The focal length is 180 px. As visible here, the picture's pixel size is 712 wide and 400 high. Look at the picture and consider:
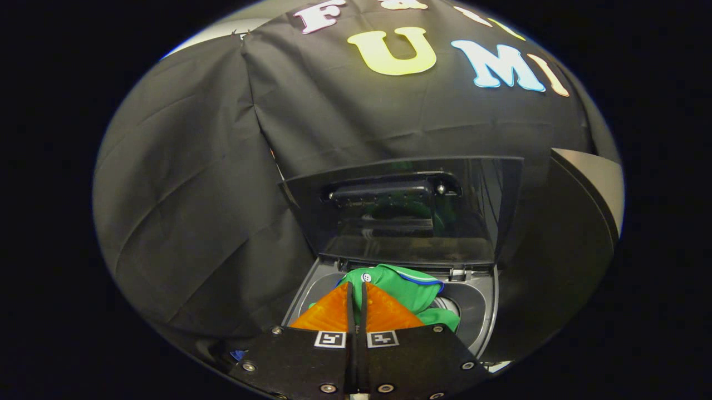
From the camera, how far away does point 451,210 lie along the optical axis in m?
0.212

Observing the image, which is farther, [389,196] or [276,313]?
[276,313]

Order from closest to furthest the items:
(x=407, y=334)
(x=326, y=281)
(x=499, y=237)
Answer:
(x=407, y=334)
(x=499, y=237)
(x=326, y=281)

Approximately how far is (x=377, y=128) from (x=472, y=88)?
0.435 m

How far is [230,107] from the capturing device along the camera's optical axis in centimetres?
49.1

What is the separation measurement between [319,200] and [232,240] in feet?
1.665

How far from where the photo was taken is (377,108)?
23.16 inches

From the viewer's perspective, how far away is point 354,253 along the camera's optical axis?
0.333 meters

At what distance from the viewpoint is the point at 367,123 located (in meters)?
0.625

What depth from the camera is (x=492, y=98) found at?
429mm

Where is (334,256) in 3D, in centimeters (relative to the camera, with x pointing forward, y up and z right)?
(35.9, -13.3, -4.6)

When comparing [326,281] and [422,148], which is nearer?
[326,281]

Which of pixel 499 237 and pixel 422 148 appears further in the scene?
pixel 422 148

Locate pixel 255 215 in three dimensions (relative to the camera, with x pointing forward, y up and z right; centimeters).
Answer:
(61.6, -6.4, -38.0)

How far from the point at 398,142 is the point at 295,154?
398 mm

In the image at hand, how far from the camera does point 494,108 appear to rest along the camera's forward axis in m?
0.448

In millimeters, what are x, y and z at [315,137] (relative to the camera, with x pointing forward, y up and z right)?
(661, 279, -156)

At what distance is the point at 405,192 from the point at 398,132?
0.501m

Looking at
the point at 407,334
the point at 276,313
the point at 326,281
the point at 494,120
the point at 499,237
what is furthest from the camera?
the point at 276,313

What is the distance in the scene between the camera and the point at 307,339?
5.4cm

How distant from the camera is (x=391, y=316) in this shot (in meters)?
0.081

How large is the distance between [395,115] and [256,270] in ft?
2.840

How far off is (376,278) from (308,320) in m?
0.080
